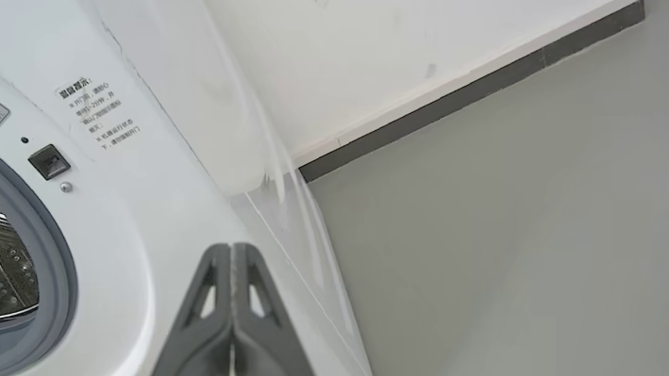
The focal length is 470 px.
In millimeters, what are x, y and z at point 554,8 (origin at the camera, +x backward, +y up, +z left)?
(-955, 315, -380)

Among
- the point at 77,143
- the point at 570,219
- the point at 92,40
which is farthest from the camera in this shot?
the point at 570,219

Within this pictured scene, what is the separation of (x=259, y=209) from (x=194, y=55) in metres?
0.177

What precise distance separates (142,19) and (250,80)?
1.898 ft

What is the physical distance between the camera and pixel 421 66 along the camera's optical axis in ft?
3.157

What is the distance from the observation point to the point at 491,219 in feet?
2.545

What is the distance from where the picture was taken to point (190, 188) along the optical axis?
1.041ft

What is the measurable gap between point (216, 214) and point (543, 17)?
835mm

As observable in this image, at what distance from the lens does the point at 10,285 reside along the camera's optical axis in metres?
0.640

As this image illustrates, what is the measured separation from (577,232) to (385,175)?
0.359m

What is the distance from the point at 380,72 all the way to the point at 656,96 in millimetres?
426

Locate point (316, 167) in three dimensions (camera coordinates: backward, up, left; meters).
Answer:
(-1.041, 0.045, 0.042)

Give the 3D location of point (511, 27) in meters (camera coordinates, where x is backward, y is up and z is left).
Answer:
(-0.958, 0.287, -0.311)

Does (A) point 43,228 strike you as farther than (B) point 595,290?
No

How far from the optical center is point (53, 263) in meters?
0.345

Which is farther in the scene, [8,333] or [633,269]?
[633,269]

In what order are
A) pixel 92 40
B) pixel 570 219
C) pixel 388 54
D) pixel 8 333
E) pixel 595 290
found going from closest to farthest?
pixel 92 40
pixel 8 333
pixel 595 290
pixel 570 219
pixel 388 54

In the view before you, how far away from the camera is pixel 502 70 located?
39.00 inches

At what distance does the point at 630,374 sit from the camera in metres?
0.533

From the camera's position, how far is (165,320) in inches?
14.39

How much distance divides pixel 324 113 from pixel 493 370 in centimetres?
57.6

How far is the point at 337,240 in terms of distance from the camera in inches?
34.47

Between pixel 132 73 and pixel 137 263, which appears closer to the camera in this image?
pixel 132 73
